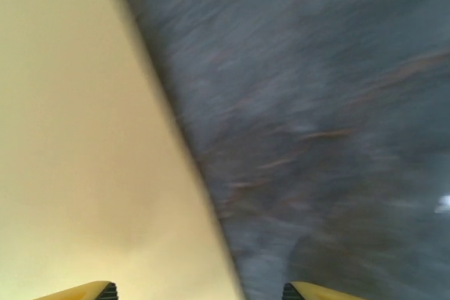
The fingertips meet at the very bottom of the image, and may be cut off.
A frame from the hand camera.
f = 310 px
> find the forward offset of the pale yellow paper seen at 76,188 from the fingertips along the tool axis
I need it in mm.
Approximately 38 millimetres.
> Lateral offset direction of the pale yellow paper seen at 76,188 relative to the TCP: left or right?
Looks like left.
